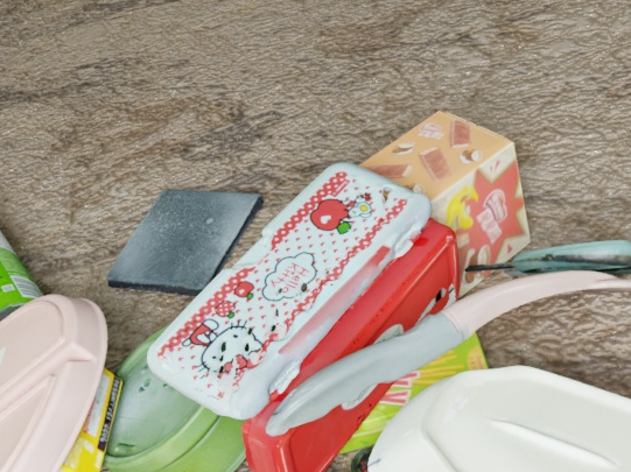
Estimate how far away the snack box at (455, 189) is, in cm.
76.7
